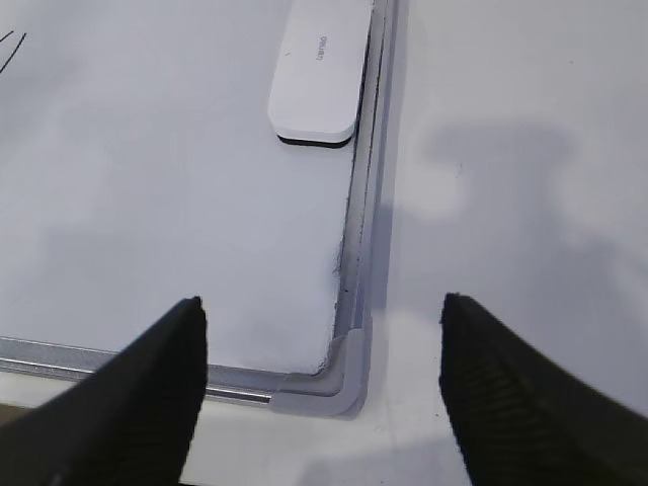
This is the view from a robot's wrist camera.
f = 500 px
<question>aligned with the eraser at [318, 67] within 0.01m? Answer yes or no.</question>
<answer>no</answer>
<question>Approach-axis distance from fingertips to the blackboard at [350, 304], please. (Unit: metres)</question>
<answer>Roughly 0.146m.</answer>
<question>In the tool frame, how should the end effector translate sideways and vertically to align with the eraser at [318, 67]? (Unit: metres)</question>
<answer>It's 0.003m to the right and 0.030m up in the gripper's frame.</answer>
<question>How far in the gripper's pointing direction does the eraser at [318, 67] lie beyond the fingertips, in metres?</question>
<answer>Looks like 0.260m.</answer>
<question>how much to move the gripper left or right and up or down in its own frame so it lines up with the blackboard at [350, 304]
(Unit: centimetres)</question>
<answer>You'd move 2.0cm to the right and 9.0cm down.</answer>
